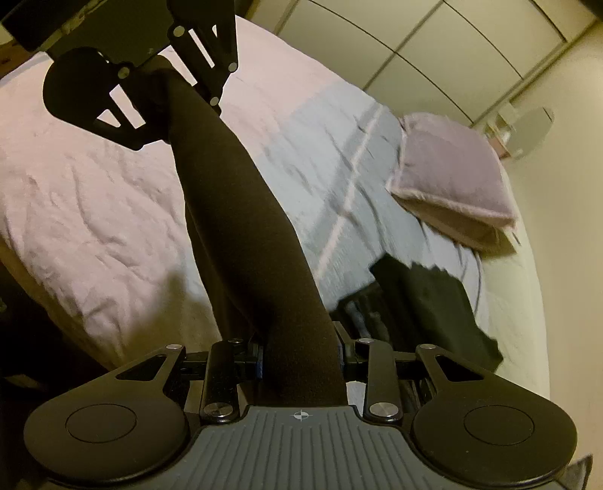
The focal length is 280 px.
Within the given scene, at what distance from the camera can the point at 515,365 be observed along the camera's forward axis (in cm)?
56.1

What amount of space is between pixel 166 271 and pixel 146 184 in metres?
0.161

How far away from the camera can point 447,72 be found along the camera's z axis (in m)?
1.554

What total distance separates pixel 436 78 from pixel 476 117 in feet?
1.538

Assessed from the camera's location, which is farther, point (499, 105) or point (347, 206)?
point (499, 105)

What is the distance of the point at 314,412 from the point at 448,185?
2.997ft

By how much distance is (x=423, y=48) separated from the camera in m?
1.485

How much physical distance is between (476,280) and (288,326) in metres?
0.863

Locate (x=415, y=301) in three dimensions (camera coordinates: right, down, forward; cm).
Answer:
(21.1, 7.5, 46.6)

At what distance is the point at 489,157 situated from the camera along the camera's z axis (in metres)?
0.826

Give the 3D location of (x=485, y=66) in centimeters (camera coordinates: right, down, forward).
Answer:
(141.9, -145.2, 136.3)

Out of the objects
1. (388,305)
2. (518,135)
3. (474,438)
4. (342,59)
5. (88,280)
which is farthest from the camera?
(342,59)

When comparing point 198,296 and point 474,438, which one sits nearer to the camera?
point 474,438

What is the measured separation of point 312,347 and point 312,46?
7.863 ft

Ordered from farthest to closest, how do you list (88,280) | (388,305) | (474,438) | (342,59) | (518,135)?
1. (342,59)
2. (518,135)
3. (388,305)
4. (88,280)
5. (474,438)

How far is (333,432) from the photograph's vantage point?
0.051 m

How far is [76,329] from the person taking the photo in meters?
0.276

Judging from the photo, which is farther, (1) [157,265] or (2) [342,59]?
(2) [342,59]

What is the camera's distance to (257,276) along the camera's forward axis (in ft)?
0.317

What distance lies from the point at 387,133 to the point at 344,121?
239 mm

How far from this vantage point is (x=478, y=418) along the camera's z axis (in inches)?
1.81

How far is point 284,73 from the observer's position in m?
0.853

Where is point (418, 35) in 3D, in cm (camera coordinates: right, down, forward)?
(89.7, -165.5, 141.8)
